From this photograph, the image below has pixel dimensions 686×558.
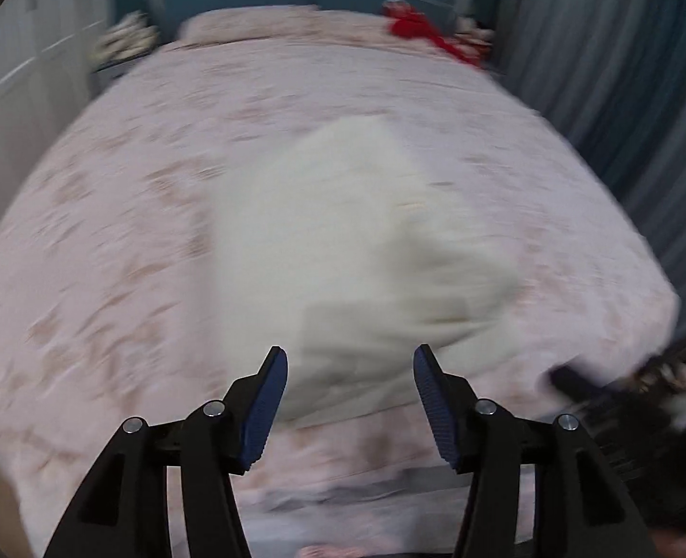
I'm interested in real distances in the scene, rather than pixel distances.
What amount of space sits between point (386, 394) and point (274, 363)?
0.16 m

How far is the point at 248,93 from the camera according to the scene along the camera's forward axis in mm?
599

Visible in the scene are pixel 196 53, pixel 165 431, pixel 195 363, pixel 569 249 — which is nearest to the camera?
pixel 165 431

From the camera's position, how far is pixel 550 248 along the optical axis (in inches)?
15.63

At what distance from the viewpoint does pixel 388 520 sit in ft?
0.63

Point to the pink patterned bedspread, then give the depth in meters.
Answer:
[109, 249], 0.303 meters

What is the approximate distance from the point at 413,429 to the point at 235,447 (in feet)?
0.71

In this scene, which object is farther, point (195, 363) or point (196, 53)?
point (196, 53)

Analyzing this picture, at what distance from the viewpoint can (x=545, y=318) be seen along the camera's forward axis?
12.39 inches

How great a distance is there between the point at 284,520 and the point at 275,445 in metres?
0.07

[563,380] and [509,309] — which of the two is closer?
[563,380]

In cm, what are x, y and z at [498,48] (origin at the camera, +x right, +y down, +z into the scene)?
(109.6, -163.3, 138.7)

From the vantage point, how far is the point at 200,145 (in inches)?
17.69

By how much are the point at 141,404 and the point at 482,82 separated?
156.1 cm

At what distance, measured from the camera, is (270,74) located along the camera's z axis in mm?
700

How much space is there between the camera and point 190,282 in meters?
0.30

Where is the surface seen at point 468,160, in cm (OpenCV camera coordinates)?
(25.2, -23.8, 51.9)

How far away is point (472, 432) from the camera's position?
0.216 feet

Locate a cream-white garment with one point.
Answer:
[349, 249]
